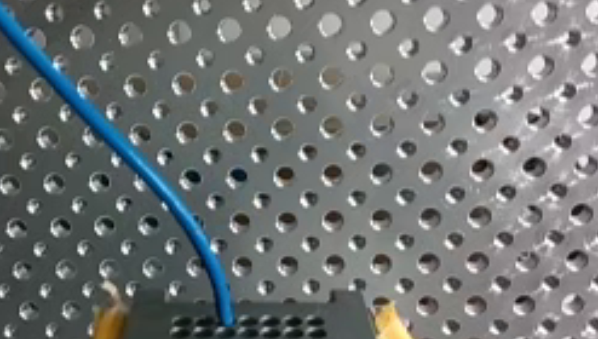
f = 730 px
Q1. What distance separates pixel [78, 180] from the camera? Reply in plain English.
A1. Looking through the camera, pixel [78, 180] is about 30.9 cm away.

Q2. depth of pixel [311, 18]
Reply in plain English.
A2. Along the camera's viewing axis, pixel [311, 18] is 29.4 cm out.

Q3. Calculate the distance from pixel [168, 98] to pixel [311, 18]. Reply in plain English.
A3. The vector from pixel [168, 98] to pixel [311, 18] has a length of 6.6 cm.

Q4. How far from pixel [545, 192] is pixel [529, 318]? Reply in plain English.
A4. Pixel [529, 318] and pixel [545, 192] sit about 5.6 cm from each other.

